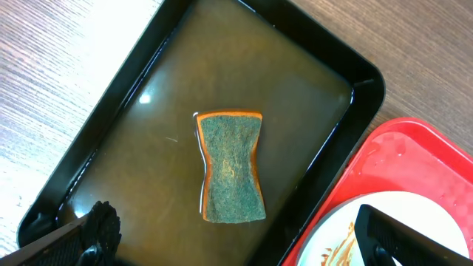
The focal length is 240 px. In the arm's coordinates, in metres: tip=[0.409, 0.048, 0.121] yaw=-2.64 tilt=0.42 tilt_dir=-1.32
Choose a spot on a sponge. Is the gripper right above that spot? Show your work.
Sponge: pixel (230, 166)
Where the gripper would land: (222, 168)
Gap right in the picture ≈ 0.007 m
Gap up in the picture ≈ 0.002 m
Picture right, in the arm's axes = (cos(yaw), sin(yaw)) = (cos(-2.64), sin(-2.64)) = (-0.877, -0.481)
Picture up, in the arm's axes = (-sin(yaw), cos(yaw)) = (0.481, -0.877)
Move = gap right · picture right + gap up · picture up = 0.007 · (-0.877, -0.481) + 0.002 · (0.481, -0.877) = (-0.005, -0.005) m
Target = tip + move = (0.409, 0.048) + (-0.005, -0.005) = (0.404, 0.043) m
Distance to move = √((-0.005)² + (-0.005)²) = 0.007 m
Lined up (within 0.02 m)? 0.007 < 0.02, so yes
